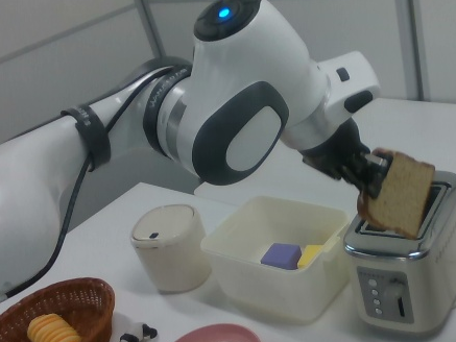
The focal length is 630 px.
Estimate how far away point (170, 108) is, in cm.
62.0
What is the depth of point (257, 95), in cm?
59.9
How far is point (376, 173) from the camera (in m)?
0.77
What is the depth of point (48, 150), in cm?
58.2
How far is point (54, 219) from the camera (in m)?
0.53
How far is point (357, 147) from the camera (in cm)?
75.0
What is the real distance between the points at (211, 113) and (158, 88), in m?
0.09
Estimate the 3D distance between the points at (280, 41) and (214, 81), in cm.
7.4
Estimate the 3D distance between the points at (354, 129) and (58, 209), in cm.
34.8
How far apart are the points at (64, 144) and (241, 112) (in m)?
0.17
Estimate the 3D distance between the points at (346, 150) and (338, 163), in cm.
1.9
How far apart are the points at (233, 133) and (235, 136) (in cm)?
0.3
